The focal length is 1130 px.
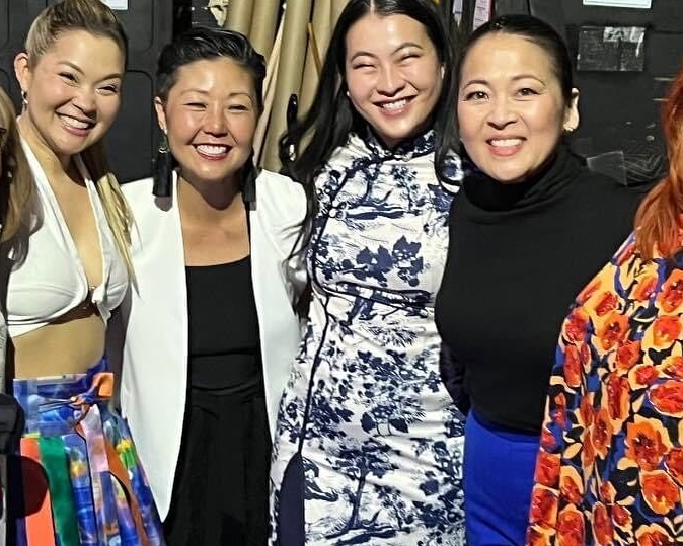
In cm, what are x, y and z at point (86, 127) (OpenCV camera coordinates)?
(-47, -27, 207)

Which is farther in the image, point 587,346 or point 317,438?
point 317,438

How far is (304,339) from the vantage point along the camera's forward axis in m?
2.14

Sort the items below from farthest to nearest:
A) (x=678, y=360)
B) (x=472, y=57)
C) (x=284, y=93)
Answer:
1. (x=284, y=93)
2. (x=472, y=57)
3. (x=678, y=360)

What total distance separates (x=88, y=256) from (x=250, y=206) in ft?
1.11

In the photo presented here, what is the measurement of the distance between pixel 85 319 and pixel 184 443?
319 millimetres

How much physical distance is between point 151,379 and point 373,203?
537mm

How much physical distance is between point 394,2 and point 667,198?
682mm

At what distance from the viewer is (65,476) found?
6.33 ft

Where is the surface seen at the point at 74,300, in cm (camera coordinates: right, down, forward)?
(-47, 5, 198)

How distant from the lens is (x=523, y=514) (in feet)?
6.13

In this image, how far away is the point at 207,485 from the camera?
7.20 ft

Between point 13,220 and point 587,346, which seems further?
point 13,220

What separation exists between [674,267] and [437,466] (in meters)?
0.67

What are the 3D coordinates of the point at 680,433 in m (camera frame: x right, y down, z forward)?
(0.44, 0.21, 1.46)

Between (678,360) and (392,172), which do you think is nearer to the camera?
(678,360)

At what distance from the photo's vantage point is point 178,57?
2.13 metres

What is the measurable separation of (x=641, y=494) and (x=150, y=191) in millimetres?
1153

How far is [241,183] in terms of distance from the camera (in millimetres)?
2232

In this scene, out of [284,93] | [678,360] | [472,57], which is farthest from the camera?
[284,93]

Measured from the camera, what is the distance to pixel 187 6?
4.59 metres

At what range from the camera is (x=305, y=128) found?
223cm

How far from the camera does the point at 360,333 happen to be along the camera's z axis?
2031 millimetres
